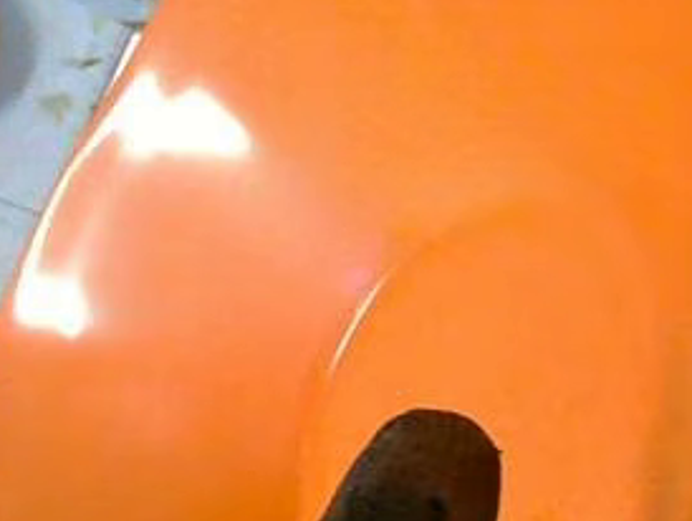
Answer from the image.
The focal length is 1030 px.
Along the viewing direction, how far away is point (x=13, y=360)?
roughly 24.6 centimetres
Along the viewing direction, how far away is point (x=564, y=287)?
roughly 16.4 centimetres
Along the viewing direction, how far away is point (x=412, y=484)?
roughly 7.6 centimetres
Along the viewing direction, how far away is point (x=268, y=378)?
roughly 23.5 centimetres
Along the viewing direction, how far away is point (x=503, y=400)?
roughly 16.9 centimetres
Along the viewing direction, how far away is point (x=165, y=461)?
roughly 23.6 centimetres
